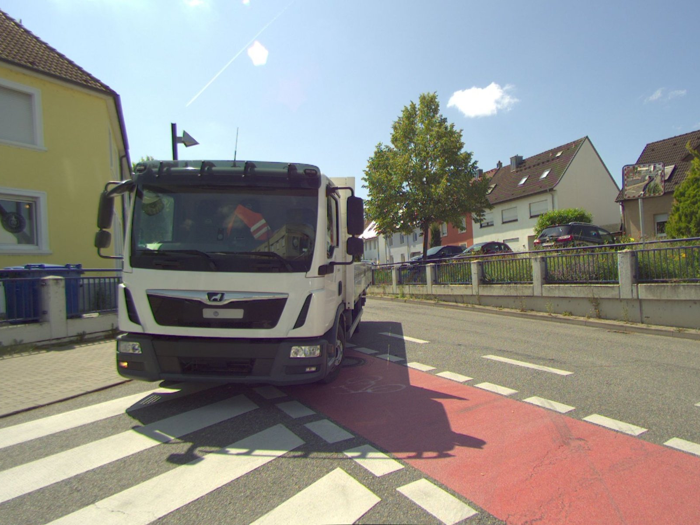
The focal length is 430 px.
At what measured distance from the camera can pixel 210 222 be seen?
6.03 metres

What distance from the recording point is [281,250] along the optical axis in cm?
535

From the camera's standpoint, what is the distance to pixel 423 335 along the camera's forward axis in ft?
28.8

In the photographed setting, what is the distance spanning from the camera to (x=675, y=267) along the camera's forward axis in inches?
381

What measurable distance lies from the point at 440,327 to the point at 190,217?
6196 mm

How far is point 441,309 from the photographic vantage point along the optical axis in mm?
13832

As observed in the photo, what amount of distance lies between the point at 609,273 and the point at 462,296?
5.25 meters

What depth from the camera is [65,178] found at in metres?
14.3

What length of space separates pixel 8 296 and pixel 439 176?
16015 millimetres

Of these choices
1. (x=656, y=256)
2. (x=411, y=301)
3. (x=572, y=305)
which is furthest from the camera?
(x=411, y=301)

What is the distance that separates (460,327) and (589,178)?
36.2 meters

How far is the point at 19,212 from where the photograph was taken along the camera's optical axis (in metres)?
16.3

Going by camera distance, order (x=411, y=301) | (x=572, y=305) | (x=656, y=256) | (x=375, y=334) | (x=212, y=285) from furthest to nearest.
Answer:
(x=411, y=301) > (x=572, y=305) > (x=656, y=256) > (x=375, y=334) > (x=212, y=285)

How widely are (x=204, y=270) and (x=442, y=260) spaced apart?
12746mm

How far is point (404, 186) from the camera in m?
21.6

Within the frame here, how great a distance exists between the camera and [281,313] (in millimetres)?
4670

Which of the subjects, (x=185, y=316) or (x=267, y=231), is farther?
(x=267, y=231)

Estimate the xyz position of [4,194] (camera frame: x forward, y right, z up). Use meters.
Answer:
(13.12, -9.96, 1.88)

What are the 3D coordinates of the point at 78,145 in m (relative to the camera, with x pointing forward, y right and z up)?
(14.67, -8.81, 3.68)

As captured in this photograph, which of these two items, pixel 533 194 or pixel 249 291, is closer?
pixel 249 291

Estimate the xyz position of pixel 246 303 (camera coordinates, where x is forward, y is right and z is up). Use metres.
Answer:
(4.70, -1.11, -0.43)

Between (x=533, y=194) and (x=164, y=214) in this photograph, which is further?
(x=533, y=194)

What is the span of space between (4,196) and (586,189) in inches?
1610
